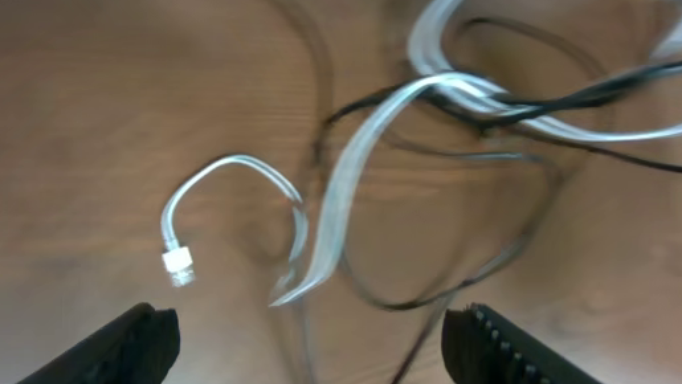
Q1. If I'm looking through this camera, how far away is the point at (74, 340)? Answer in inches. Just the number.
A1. 10.4

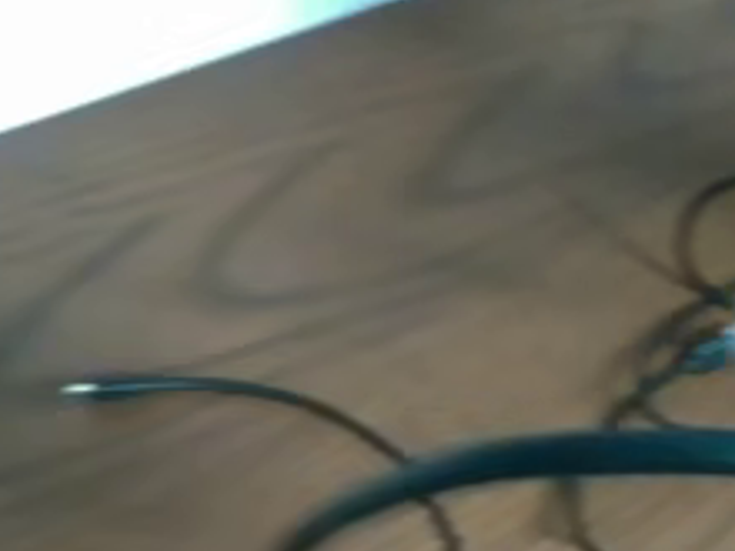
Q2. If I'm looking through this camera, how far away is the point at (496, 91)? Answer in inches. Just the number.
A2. 20.8

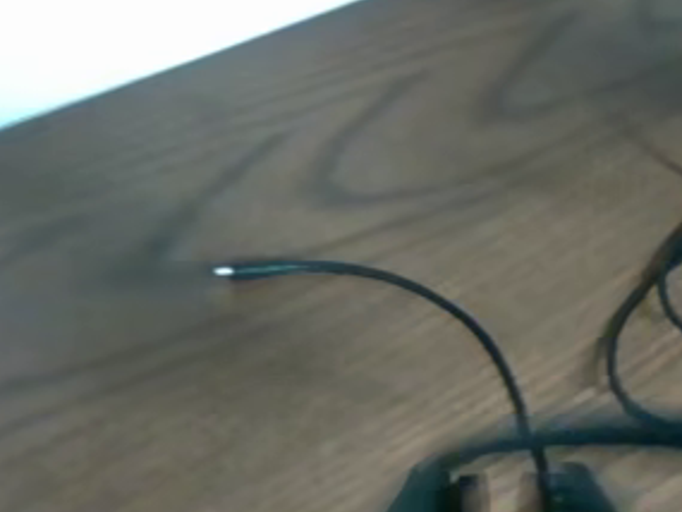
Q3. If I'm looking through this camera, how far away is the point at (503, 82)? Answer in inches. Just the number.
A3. 17.3

